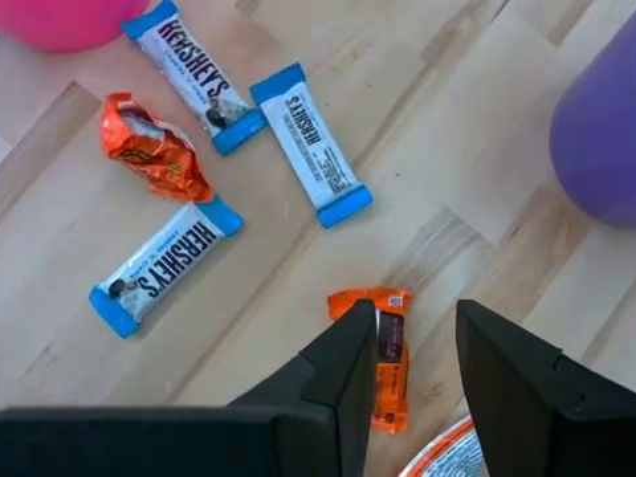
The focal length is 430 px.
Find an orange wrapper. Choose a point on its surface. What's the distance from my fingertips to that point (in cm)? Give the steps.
Where the fingertips would meet: at (418, 317), depth ≈ 11.0 cm
Orange wrapper: at (143, 143), depth ≈ 22.9 cm
Forward = object depth - fingertip depth = 22.9 - 11.0 = 11.9 cm
Right of the fingertips ≈ -13.6 cm
Down from the fingertips ≈ -7.2 cm
Straight-line distance = √(forward² + right² + down²) = √(11.9² + (-13.6)² + (-7.2)²) = 19.5 cm
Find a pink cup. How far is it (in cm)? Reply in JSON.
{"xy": [58, 25], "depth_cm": 22.4}
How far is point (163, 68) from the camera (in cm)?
24.8
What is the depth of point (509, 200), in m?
0.27
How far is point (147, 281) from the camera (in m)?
0.24
